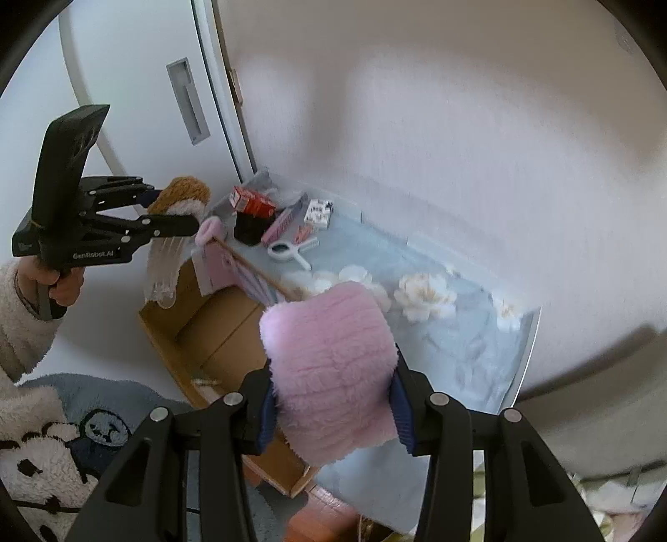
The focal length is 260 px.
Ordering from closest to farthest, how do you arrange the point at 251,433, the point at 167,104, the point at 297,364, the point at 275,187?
the point at 251,433 < the point at 297,364 < the point at 167,104 < the point at 275,187

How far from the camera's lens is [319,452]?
3.68 inches

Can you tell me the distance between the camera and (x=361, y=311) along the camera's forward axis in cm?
10.3

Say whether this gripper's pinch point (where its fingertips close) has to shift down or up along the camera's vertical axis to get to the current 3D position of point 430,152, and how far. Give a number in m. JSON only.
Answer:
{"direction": "up", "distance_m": 0.210}

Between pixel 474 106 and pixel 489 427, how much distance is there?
0.310 meters

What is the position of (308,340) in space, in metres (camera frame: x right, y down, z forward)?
(-0.008, 0.022, 0.098)

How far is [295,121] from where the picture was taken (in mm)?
399

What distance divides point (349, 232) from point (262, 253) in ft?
0.536

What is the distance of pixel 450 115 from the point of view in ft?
0.782

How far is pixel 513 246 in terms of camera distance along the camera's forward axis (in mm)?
297

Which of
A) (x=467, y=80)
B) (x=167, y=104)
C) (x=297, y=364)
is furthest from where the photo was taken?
(x=167, y=104)

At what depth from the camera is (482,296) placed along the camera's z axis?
347mm

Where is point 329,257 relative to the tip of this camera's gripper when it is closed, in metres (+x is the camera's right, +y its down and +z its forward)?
(-0.001, -0.078, 0.304)

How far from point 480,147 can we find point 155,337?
489 millimetres

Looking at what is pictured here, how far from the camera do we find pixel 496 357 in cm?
28.9

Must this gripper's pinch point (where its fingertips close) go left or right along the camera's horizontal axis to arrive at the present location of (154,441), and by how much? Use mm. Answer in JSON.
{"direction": "left", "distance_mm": 52}

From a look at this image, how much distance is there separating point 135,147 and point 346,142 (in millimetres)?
413

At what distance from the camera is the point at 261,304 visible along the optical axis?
386mm

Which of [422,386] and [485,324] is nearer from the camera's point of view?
[422,386]

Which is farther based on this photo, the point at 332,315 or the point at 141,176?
the point at 141,176

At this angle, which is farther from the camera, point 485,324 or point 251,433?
point 485,324

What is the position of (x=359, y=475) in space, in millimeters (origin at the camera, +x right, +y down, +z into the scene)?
(35, 228, 241)

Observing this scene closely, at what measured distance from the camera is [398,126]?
297 millimetres

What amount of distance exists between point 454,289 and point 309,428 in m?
0.340

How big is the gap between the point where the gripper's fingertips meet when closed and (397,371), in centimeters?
4.2

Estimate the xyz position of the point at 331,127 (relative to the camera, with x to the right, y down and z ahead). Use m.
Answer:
(0.002, -0.251, 0.366)

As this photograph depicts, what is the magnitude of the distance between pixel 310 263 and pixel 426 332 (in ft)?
0.719
